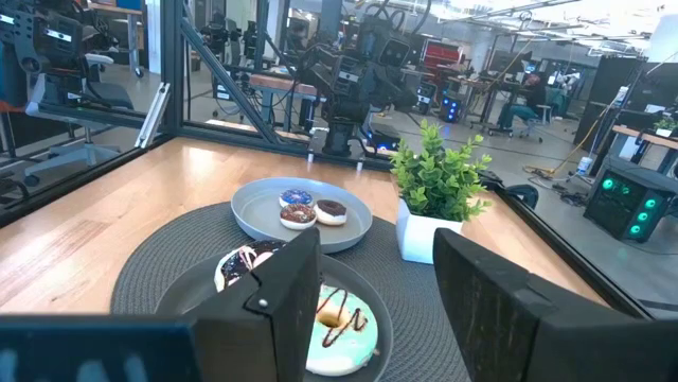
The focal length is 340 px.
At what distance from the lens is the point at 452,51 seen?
138.89 inches

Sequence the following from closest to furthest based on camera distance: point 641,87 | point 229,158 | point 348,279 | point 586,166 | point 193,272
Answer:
point 193,272 < point 348,279 < point 229,158 < point 641,87 < point 586,166

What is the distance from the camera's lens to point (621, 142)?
10.687 feet

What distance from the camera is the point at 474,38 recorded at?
11.410 ft

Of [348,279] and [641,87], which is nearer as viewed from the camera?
[348,279]

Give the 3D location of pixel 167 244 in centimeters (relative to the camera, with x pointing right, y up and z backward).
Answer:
(-19.1, -5.8, -37.9)

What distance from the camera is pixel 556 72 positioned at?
350.3cm

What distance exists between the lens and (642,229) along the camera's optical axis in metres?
2.703

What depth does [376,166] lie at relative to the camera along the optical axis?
2.495 feet

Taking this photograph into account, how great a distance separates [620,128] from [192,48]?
3.851 meters

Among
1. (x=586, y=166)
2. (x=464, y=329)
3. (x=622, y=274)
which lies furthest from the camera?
(x=586, y=166)

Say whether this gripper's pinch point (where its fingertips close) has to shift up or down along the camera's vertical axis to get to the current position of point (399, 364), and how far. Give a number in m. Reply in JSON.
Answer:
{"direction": "down", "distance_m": 0.124}

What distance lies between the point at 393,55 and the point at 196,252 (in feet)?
1.429

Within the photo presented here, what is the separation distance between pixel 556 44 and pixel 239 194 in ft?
13.213

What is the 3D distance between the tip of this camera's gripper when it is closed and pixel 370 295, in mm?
239

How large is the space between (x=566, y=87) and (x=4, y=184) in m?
4.301

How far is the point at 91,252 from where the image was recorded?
34.9 cm

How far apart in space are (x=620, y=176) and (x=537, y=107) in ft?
3.651

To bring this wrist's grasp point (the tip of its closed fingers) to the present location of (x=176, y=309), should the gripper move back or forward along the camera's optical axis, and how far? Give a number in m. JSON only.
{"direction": "forward", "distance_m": 0.176}

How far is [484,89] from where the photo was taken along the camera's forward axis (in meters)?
3.616

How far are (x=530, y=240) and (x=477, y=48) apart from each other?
11.481ft

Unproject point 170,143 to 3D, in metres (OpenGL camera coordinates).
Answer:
(-0.346, 0.098, -0.697)

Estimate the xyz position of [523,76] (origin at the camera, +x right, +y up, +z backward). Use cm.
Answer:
(191.2, 119.3, -355.2)

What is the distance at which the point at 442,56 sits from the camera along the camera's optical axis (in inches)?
139.86

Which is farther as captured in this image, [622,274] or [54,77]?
[622,274]

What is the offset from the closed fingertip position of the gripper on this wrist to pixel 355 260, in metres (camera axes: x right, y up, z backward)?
(0.008, -0.064, -0.307)
